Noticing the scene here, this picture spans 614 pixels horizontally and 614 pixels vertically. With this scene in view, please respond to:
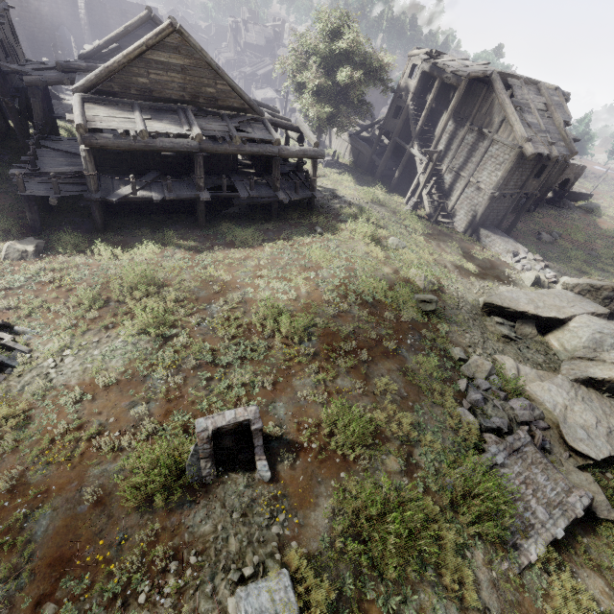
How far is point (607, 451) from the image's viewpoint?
923 cm

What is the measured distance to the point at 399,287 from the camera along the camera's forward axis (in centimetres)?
1384

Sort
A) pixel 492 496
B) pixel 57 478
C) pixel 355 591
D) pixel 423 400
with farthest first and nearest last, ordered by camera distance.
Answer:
pixel 423 400, pixel 492 496, pixel 57 478, pixel 355 591

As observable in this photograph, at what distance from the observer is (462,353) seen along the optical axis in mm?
11375

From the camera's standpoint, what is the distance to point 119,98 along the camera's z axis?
13898 mm

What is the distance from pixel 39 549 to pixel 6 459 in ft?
7.81

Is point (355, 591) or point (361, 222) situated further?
point (361, 222)

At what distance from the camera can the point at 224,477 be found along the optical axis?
6.49 meters

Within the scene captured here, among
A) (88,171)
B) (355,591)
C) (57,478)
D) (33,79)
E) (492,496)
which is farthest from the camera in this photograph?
(33,79)

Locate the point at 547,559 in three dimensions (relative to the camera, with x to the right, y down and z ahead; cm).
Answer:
(520, 546, 664)

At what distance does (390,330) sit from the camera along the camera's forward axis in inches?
444

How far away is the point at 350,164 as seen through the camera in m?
31.5

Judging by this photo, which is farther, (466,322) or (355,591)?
(466,322)

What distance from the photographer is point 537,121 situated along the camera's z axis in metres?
20.8

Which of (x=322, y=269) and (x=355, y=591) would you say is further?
(x=322, y=269)

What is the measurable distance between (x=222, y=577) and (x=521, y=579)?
5890mm

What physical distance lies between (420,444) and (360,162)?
98.4 feet

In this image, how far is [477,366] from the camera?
428 inches

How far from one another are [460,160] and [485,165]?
2357mm

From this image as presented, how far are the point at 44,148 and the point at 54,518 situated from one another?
18250 mm

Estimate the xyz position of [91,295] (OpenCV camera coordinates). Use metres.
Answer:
(-7.53, -0.42, 10.73)

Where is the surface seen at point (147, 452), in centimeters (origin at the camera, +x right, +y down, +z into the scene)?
(-316, 288, 608)

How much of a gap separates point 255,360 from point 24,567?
5961 mm
